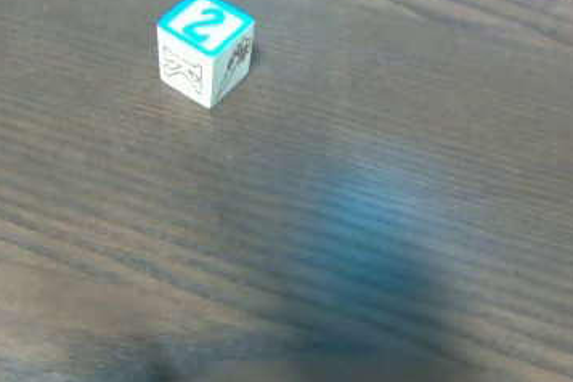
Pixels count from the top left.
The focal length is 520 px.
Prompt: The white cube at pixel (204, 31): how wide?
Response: about 4cm

